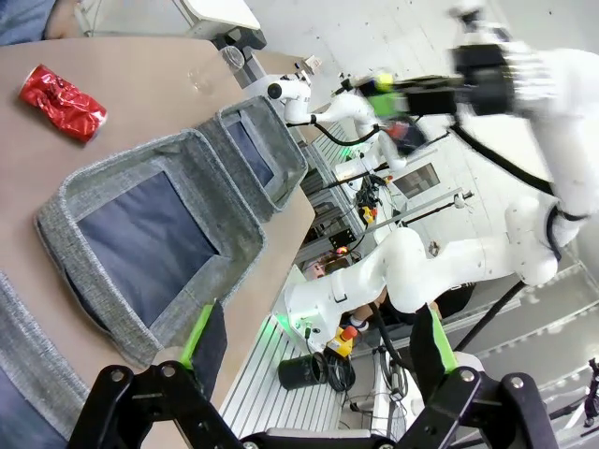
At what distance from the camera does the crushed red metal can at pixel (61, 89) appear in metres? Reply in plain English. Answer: About 0.315 m from the camera.
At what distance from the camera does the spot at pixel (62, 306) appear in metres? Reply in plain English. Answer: About 0.291 m from the camera.
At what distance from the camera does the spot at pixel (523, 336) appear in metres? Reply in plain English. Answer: About 2.698 m from the camera.
